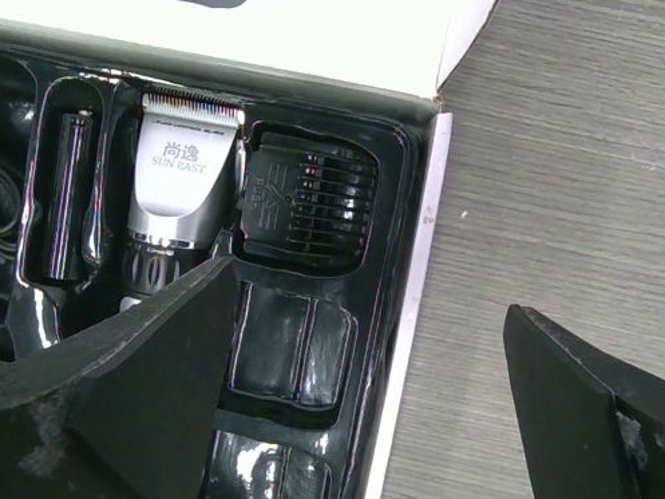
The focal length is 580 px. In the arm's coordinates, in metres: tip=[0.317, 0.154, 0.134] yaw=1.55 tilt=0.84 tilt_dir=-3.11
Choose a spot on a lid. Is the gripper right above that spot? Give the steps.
Lid: at (353, 7)
Going straight down, the gripper lands at: (377, 287)
Offset right in the image ~ -0.008 m
Offset up in the image ~ 0.099 m
Image right, in the arm's axes = (cos(yaw), sin(yaw)) = (cos(1.55), sin(1.55)) = (0.021, 1.000)
Image up, in the arm's axes = (-sin(yaw), cos(yaw)) = (-1.000, 0.021)
Move = offset right * image right + offset up * image up = -0.008 * (0.021, 1.000) + 0.099 * (-1.000, 0.021) = (-0.099, -0.006) m
New position = tip + move = (0.317, 0.154) + (-0.099, -0.006) = (0.218, 0.148) m
Distance to move = sqrt((-0.099)**2 + (-0.006)**2) = 0.099 m
Lined up (within 0.02 m)? 0.099 >= 0.02, so no
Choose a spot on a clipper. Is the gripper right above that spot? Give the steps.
Clipper: at (189, 147)
Going straight down, the gripper lands at: (377, 287)
Offset right in the image ~ -0.073 m
Offset up in the image ~ 0.052 m
Image right, in the arm's axes = (cos(yaw), sin(yaw)) = (cos(1.55), sin(1.55)) = (0.021, 1.000)
Image up, in the arm's axes = (-sin(yaw), cos(yaw)) = (-1.000, 0.021)
Move = offset right * image right + offset up * image up = -0.073 * (0.021, 1.000) + 0.052 * (-1.000, 0.021) = (-0.054, -0.072) m
New position = tip + move = (0.317, 0.154) + (-0.054, -0.072) = (0.263, 0.082) m
Distance to move = sqrt((-0.054)**2 + (-0.072)**2) = 0.090 m
Lined up (within 0.02 m)? 0.090 >= 0.02, so no
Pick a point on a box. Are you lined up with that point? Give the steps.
Box: at (315, 24)
Going straight down, the gripper lands at: (377, 287)
Offset right in the image ~ -0.021 m
Offset up in the image ~ 0.093 m
Image right, in the arm's axes = (cos(yaw), sin(yaw)) = (cos(1.55), sin(1.55)) = (0.021, 1.000)
Image up, in the arm's axes = (-sin(yaw), cos(yaw)) = (-1.000, 0.021)
Move = offset right * image right + offset up * image up = -0.021 * (0.021, 1.000) + 0.093 * (-1.000, 0.021) = (-0.093, -0.019) m
New position = tip + move = (0.317, 0.154) + (-0.093, -0.019) = (0.224, 0.135) m
Distance to move = sqrt((-0.093)**2 + (-0.019)**2) = 0.095 m
Lined up (within 0.02 m)? 0.095 >= 0.02, so no
